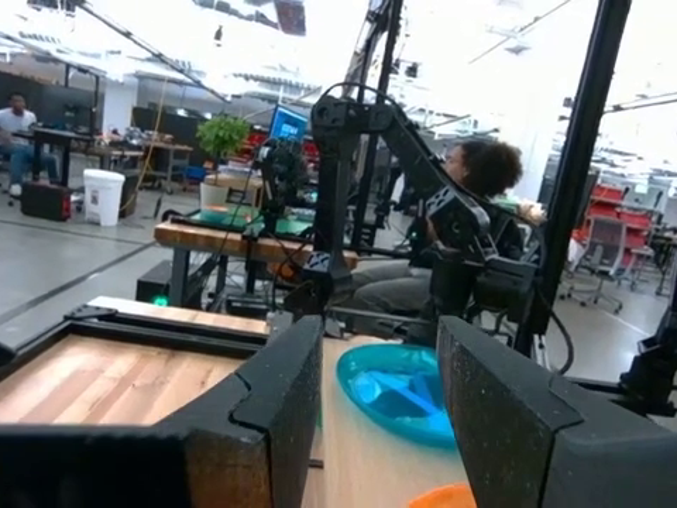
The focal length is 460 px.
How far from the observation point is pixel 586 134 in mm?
670

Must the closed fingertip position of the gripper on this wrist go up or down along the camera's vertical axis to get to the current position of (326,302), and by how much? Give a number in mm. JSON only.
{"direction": "down", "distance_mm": 55}

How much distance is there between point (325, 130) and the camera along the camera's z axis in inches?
26.96

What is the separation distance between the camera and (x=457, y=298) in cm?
61.3

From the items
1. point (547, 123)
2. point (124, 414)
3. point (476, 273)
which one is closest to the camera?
point (124, 414)

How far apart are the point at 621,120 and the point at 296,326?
18.481 feet

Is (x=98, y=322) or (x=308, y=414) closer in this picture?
(x=308, y=414)

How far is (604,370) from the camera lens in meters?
2.92

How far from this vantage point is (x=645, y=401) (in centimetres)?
76.5

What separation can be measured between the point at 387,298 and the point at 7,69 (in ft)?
19.11

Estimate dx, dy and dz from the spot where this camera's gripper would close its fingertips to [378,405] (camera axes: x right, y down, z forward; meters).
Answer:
(0.019, 0.096, 0.238)

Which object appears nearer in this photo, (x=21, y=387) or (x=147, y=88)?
(x=21, y=387)

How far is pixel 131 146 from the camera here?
546.0 cm

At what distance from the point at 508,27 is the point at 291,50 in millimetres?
2284

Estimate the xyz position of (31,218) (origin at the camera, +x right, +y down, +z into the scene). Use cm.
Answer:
(-340.2, -39.8, 506.8)

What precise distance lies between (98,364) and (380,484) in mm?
519

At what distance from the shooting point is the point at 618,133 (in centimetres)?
472.4

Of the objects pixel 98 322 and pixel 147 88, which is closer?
pixel 98 322

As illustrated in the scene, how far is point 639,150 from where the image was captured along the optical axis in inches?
185.78

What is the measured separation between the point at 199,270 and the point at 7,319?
4.985 feet

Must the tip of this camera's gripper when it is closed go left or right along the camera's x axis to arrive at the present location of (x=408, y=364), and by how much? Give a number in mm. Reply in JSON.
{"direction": "right", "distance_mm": 55}

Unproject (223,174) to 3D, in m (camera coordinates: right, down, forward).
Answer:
(-0.549, -0.381, 2.197)

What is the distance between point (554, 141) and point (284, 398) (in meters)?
4.92

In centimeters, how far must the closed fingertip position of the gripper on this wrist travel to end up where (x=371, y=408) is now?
25.1

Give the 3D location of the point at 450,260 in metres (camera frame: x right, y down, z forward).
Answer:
(0.149, 0.009, 0.604)

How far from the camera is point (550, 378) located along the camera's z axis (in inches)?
2.81

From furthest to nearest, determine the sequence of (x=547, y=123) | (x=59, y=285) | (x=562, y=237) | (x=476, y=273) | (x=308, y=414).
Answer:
(x=547, y=123)
(x=59, y=285)
(x=562, y=237)
(x=476, y=273)
(x=308, y=414)
